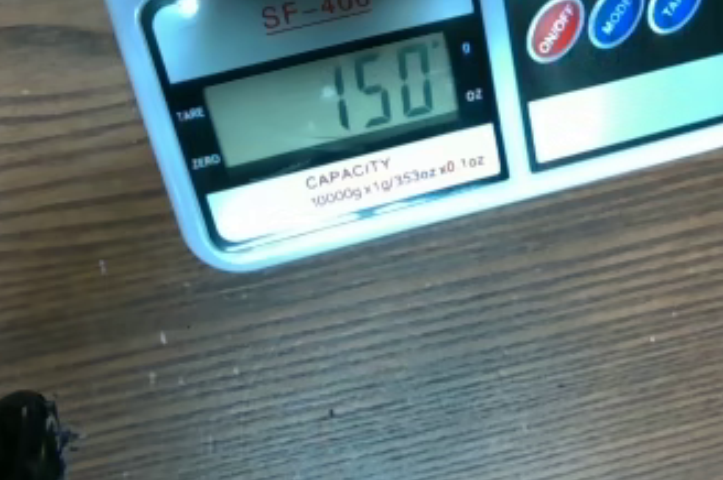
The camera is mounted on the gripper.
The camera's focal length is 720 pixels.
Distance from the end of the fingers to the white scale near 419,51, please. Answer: 8.5 cm
